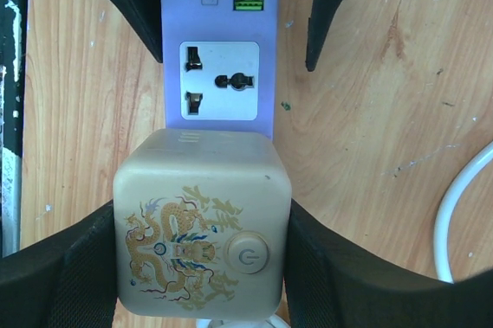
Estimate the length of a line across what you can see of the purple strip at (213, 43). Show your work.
True size ~ 4.7 cm
Edges: (163, 43), (275, 43)
Size in the image = 275 - 163 = 112 px
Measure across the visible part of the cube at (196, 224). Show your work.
True size ~ 5.5 cm
Edges: (114, 219), (287, 230)
Size in the image = sqrt((287 - 114)**2 + (230 - 219)**2) = 173 px
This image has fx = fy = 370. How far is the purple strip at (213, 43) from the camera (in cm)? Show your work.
Depth = focal length * true size / size in the image = 370 * 4.7 / 112 = 15.5 cm
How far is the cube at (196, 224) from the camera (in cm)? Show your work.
Depth = focal length * true size / size in the image = 370 * 5.5 / 173 = 11.8 cm
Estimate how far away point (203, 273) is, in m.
0.121
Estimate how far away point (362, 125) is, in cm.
21.0
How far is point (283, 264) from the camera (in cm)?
12.2
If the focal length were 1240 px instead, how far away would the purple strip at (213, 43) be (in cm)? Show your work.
Depth = focal length * true size / size in the image = 1240 * 4.7 / 112 = 52.0 cm
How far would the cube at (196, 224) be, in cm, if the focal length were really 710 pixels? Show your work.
Depth = focal length * true size / size in the image = 710 * 5.5 / 173 = 22.6 cm
